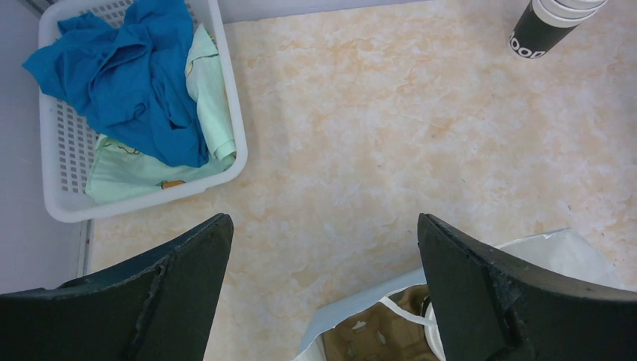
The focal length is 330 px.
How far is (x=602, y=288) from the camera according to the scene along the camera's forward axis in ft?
0.228

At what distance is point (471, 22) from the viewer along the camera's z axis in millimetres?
570

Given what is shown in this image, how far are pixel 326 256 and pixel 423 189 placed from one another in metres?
0.178

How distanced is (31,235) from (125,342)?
53.5 centimetres

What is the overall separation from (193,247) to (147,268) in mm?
22

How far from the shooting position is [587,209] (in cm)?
47.6

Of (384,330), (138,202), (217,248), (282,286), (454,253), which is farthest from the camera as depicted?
(282,286)

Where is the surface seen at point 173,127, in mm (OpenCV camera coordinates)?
(-209, -74, 451)

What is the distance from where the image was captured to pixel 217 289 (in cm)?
12.9

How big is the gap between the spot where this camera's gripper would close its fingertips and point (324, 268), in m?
0.340

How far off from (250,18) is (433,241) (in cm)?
59.6

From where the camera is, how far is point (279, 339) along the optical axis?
1.473ft

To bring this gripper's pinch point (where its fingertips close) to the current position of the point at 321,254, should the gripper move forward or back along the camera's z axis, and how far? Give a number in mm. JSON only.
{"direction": "forward", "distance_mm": 327}

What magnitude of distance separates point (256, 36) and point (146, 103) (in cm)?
24.2

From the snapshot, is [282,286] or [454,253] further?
[282,286]

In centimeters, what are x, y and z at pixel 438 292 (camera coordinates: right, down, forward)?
(4.3, 4.2, 12.2)

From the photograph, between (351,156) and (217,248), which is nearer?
(217,248)

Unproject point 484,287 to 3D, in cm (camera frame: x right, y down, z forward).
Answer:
(4.4, 2.9, 8.7)

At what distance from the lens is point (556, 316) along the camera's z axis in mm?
60

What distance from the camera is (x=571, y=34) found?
55.5 cm

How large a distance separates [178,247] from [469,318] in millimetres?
91

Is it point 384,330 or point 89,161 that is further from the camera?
point 89,161

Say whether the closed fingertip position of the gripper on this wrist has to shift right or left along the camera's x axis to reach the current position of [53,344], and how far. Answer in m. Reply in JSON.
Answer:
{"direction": "left", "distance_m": 0.046}

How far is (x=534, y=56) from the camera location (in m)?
0.530

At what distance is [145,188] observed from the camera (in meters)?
0.454

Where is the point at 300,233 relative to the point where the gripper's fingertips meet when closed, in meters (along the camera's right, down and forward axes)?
(-0.034, 0.060, 0.337)

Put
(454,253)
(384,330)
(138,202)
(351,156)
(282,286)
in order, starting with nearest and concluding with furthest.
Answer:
(454,253) < (138,202) < (384,330) < (282,286) < (351,156)
